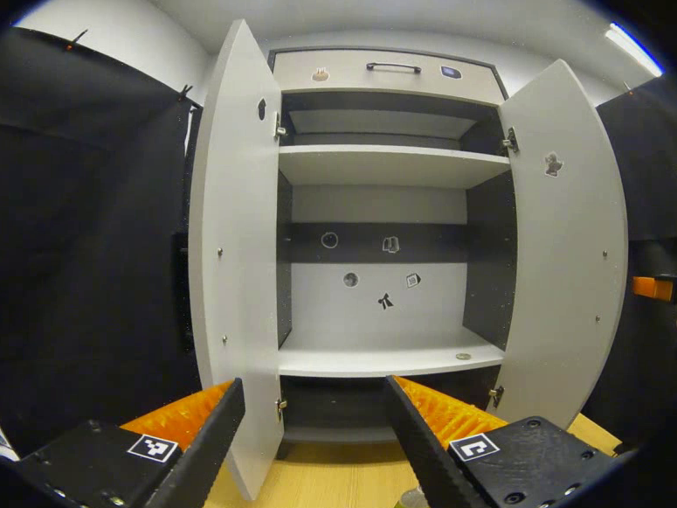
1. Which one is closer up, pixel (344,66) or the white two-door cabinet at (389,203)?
pixel (344,66)
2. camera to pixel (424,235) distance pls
approximately 71.5 cm
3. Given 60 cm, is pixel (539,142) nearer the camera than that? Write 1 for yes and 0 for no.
1
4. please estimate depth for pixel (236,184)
approximately 27.8 cm
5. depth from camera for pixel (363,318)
approximately 72.0 cm
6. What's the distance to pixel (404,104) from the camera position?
approximately 50.5 cm
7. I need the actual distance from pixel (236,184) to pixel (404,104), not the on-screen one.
approximately 43.3 cm
